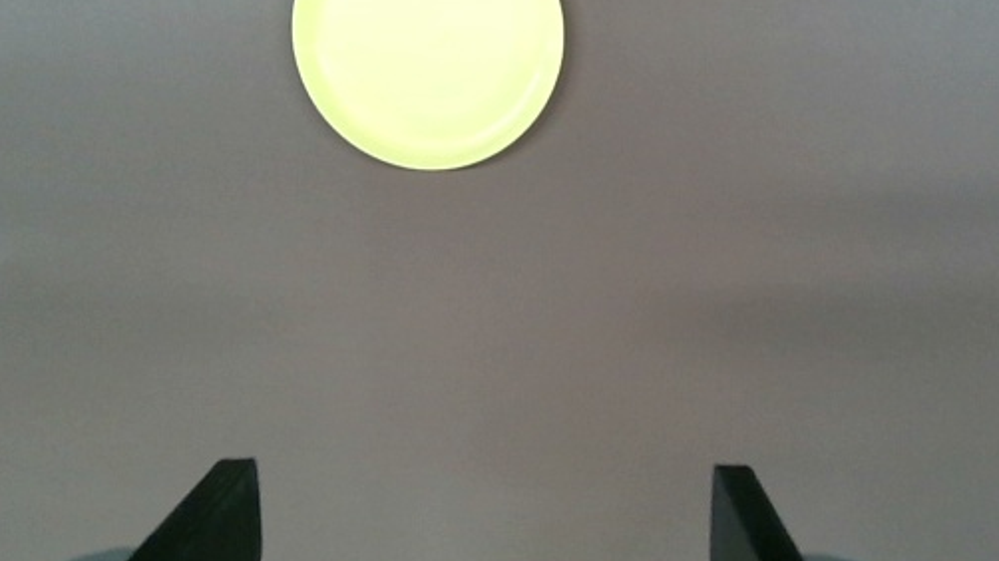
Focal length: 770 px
How far are the fingers' ends from the yellow plate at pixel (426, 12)? Write numbers in words. -> Forty-two centimetres
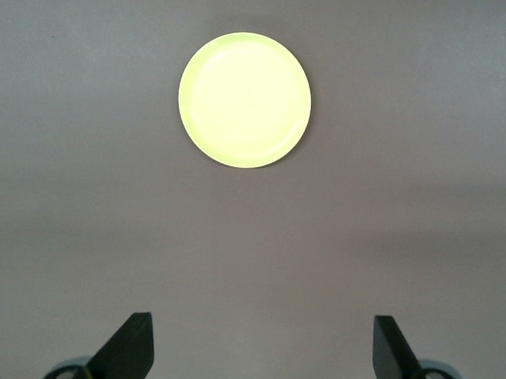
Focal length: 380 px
How far are the fingers' ends from the yellow plate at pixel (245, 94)? Write numbers in words. -> Forty-two centimetres
